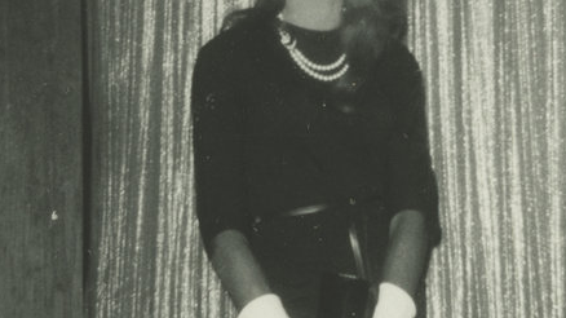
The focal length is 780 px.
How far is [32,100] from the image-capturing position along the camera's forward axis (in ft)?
11.1

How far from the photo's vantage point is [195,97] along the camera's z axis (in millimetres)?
1594

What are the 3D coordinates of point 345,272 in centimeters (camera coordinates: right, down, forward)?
(13, 23, 156)

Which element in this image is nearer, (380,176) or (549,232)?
(380,176)

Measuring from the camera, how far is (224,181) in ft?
4.95

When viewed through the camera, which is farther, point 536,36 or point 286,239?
point 536,36

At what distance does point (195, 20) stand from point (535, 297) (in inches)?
64.1

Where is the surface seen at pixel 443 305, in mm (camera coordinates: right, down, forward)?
(506, 461, 2421)

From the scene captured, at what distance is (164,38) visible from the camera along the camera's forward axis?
122 inches

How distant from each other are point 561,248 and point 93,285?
6.44 feet

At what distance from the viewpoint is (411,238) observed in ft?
5.09

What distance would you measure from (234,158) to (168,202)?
1.58 metres

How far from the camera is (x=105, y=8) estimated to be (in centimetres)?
330

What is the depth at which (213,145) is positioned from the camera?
1.52 meters

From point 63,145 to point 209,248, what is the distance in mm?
2095

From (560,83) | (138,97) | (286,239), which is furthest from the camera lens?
(138,97)

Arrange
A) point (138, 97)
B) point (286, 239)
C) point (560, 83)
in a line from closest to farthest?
point (286, 239), point (560, 83), point (138, 97)

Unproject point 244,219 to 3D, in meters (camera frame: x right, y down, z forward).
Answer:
(-0.07, 0.12, 1.54)

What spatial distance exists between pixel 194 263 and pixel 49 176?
0.83 meters

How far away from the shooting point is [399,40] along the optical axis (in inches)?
72.1

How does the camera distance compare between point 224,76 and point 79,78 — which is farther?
point 79,78

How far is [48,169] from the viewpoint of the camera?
3403 millimetres

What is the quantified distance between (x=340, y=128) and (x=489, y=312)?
102 cm
